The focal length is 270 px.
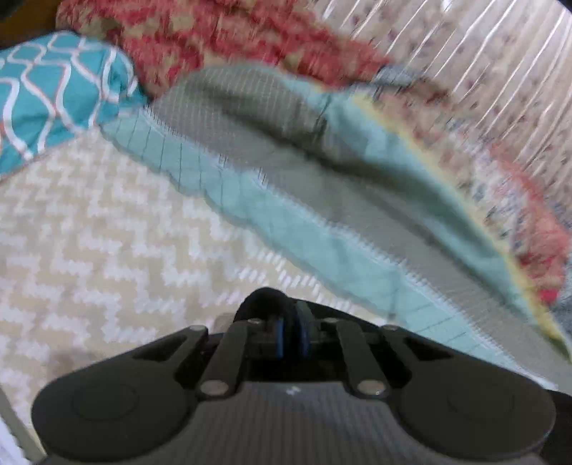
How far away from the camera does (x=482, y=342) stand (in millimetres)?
281

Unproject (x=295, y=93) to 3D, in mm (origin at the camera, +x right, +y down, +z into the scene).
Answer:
(4, -260, 402)

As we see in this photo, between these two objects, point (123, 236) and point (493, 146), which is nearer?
point (123, 236)

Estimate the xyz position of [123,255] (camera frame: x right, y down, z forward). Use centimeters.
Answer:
(-14.1, 0.9, 19.0)

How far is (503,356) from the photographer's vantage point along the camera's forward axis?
11.02 inches

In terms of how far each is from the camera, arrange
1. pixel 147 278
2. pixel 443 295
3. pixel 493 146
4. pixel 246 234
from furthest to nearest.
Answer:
pixel 493 146 > pixel 443 295 > pixel 246 234 > pixel 147 278

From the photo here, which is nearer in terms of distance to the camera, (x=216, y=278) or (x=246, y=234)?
(x=216, y=278)

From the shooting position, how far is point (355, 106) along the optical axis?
0.395m

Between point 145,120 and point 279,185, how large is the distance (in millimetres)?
233

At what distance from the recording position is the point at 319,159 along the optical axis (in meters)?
0.417

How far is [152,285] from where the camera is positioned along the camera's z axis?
0.605ft

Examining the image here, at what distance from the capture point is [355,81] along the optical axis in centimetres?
53.0

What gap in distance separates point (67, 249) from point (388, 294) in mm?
319

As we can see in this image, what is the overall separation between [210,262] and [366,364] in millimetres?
179

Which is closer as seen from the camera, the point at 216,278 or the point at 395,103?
the point at 216,278

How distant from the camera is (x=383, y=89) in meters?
0.518

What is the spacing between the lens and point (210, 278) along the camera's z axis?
208mm

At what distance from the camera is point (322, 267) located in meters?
0.270

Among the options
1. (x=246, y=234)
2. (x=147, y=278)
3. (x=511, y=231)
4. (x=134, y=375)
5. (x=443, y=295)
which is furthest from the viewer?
(x=511, y=231)

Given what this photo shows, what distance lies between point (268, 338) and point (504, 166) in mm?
686

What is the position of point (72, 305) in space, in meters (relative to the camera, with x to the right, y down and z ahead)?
(-0.163, 0.044, 0.142)

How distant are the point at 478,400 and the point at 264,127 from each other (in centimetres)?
43.7

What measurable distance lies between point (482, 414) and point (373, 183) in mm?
392
